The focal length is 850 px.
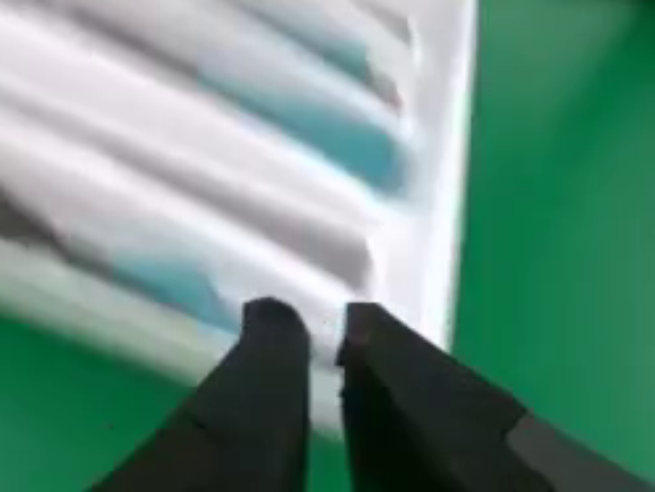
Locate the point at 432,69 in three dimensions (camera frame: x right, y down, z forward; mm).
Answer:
(59, -101, 490)

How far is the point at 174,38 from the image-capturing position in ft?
1.340

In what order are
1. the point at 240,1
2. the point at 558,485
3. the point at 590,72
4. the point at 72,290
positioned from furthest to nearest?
the point at 590,72, the point at 240,1, the point at 72,290, the point at 558,485

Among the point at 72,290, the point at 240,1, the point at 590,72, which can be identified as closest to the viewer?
the point at 72,290

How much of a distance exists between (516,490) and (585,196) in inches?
18.06

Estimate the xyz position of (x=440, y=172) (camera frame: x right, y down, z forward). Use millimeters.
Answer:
(52, -35, 409)

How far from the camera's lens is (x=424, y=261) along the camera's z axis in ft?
1.220

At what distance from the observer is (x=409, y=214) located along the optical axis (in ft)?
1.356

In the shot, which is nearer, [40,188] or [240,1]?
[40,188]

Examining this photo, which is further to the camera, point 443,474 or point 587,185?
point 587,185

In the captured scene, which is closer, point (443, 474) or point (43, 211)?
point (443, 474)

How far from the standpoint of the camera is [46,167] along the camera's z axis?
0.333 meters

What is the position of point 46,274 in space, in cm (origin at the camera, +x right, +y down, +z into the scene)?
(-9.8, 1.0, 28.8)

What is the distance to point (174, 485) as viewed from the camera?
0.061m

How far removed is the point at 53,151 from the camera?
336 mm

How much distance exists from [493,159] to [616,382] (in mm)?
138

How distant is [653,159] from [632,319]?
13.9 cm

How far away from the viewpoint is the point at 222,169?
38.5cm

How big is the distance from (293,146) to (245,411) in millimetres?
343

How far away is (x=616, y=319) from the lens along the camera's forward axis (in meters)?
0.449

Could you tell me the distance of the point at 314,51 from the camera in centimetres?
47.3

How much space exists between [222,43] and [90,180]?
11.5 cm

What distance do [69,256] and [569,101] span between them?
13.72 inches
